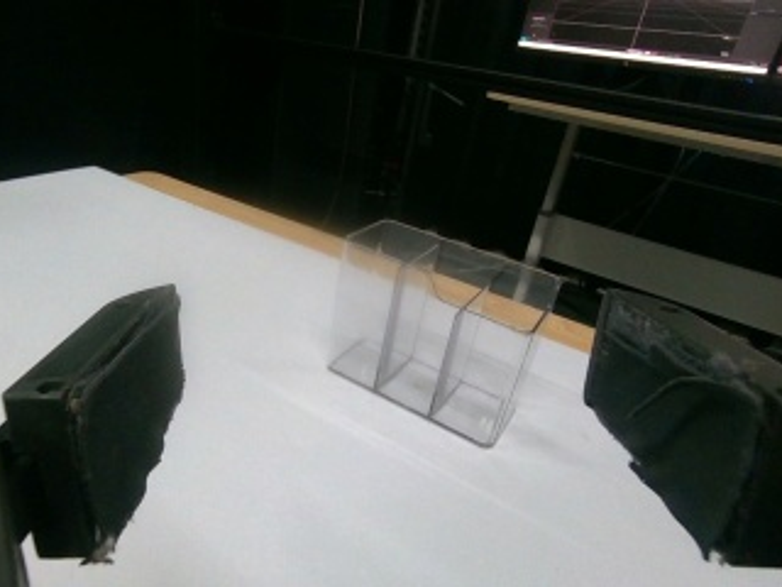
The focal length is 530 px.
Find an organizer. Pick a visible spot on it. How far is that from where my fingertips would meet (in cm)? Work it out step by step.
Where the fingertips would meet: at (373, 324), depth: about 11.2 cm
Organizer: at (441, 311), depth: about 31.5 cm
Forward = object depth - fingertip depth = 31.5 - 11.2 = 20.3 cm
Right of the fingertips: about 5.6 cm
Down from the fingertips: about 0.5 cm
Distance = sqrt(forward^2 + right^2 + down^2) = sqrt(20.3^2 + 5.6^2 + 0.5^2) = 21.1 cm
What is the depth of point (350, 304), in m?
0.355
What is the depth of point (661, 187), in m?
1.673
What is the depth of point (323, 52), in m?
1.291
